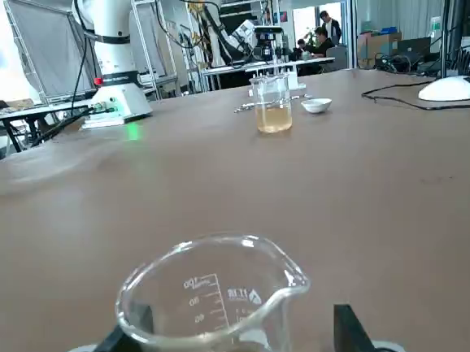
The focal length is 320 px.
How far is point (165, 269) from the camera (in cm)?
12.9
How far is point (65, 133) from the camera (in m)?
1.010
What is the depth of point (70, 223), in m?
0.350
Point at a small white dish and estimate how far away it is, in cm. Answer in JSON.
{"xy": [315, 106], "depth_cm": 69.6}
